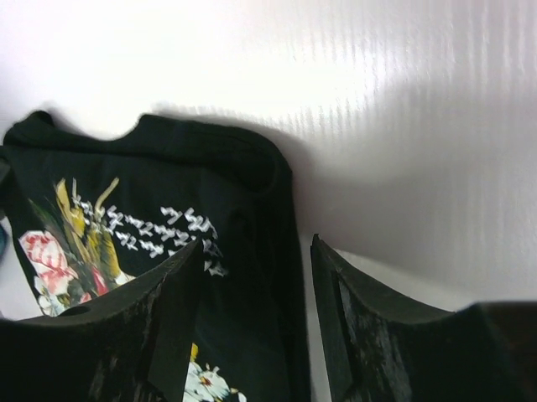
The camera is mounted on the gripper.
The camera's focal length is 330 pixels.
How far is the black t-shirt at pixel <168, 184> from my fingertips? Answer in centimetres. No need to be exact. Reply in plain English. Straight-line range from the fingertips to the black t-shirt at pixel <168, 184>: 5 cm.
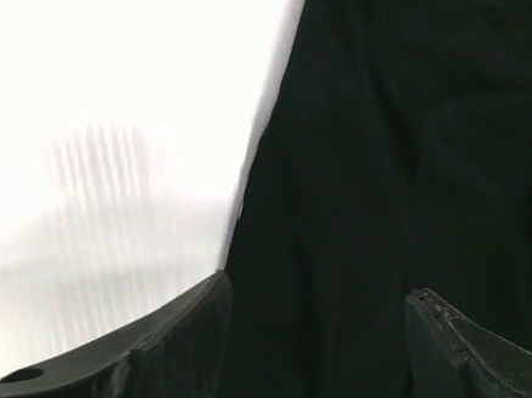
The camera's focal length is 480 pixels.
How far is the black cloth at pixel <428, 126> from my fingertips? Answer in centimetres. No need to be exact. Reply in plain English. Straight-line range from the fingertips to the black cloth at pixel <428, 126>: 17 cm.
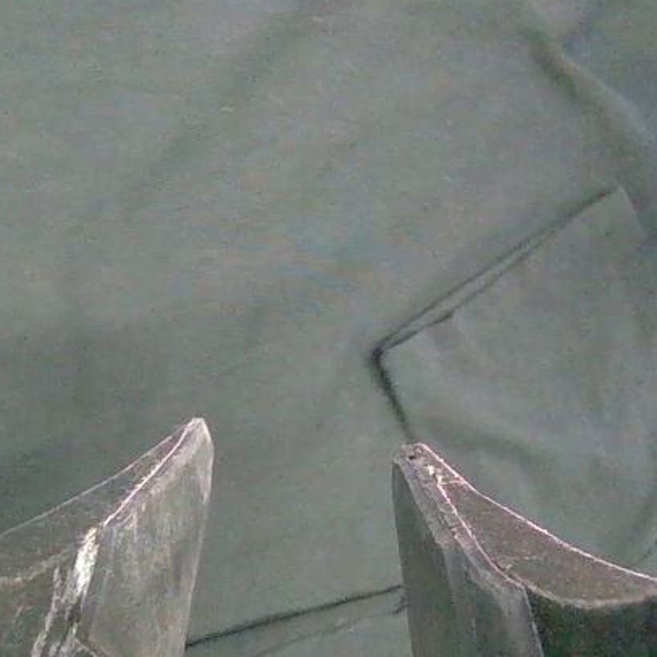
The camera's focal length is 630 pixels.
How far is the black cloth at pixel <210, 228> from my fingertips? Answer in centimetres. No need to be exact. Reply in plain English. Straight-line range from the fingertips to the black cloth at pixel <210, 228>: 11 cm.
